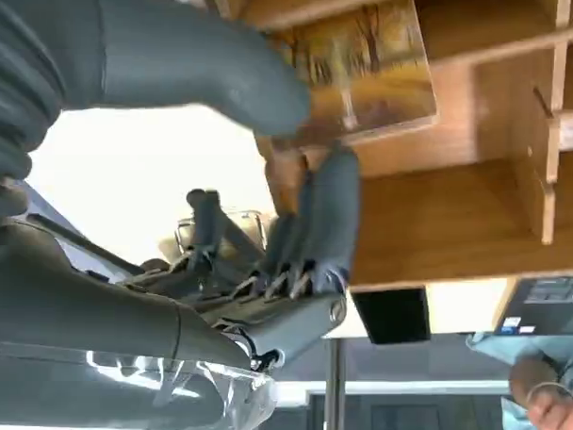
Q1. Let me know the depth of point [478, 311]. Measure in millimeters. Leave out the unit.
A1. 453

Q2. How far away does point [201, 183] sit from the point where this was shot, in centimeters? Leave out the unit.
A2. 33.6

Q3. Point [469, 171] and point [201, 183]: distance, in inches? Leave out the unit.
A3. 8.2

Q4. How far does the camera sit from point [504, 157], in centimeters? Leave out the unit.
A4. 20.2

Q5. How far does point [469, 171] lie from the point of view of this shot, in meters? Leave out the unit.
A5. 0.207

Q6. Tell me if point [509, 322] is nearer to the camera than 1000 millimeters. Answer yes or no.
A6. Yes

